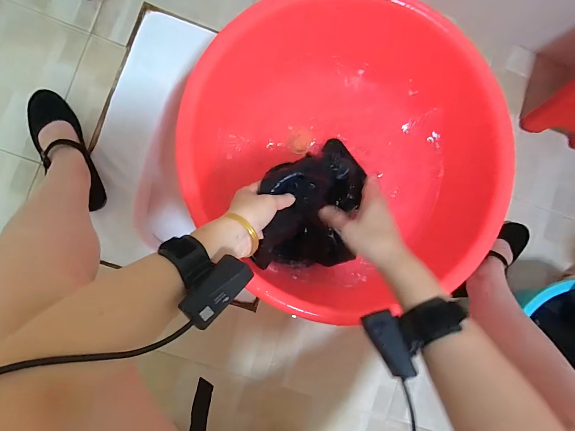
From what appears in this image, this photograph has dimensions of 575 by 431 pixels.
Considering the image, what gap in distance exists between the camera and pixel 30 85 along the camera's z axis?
65.8 cm

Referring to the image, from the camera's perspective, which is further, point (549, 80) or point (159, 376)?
point (549, 80)

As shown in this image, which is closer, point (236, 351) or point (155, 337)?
point (155, 337)

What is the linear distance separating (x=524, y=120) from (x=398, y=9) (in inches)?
18.40

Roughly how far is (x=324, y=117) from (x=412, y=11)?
249 millimetres

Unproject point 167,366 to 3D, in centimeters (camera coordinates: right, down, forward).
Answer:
(-24.1, 30.4, 61.8)

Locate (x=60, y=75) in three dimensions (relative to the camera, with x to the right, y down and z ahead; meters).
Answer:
(-0.482, -0.293, 0.674)

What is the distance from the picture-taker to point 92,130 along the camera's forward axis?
679 mm

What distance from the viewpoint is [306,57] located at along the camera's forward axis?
2.359 ft

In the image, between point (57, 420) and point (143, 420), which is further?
point (143, 420)

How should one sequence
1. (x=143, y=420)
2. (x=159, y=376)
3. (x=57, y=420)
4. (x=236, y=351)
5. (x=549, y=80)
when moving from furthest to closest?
(x=549, y=80)
(x=236, y=351)
(x=159, y=376)
(x=143, y=420)
(x=57, y=420)

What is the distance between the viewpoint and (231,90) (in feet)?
2.210

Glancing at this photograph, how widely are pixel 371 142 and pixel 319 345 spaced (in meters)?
0.475

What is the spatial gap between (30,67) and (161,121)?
28.0cm

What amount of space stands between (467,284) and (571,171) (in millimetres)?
492

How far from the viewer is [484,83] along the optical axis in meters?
0.640

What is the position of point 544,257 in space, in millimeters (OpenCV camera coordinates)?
(649, 112, 853)

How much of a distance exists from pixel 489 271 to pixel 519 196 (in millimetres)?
374

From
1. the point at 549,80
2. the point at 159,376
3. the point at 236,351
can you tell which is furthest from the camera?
the point at 549,80

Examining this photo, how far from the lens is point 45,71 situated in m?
0.669

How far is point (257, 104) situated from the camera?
2.332ft

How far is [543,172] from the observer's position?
0.888 m

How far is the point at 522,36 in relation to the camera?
85.0 cm
